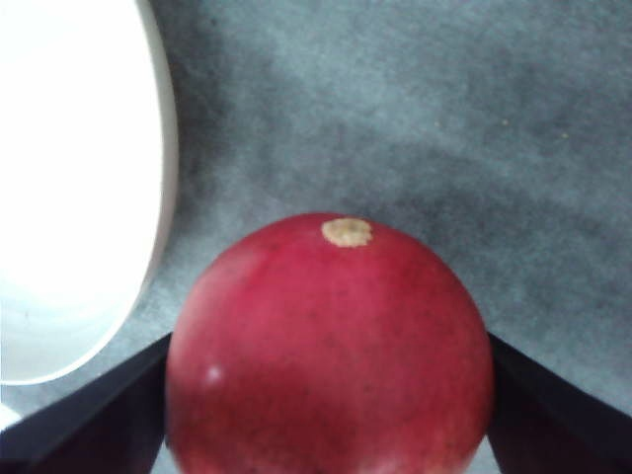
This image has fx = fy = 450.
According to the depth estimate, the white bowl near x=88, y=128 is 16.7 centimetres from the camera.
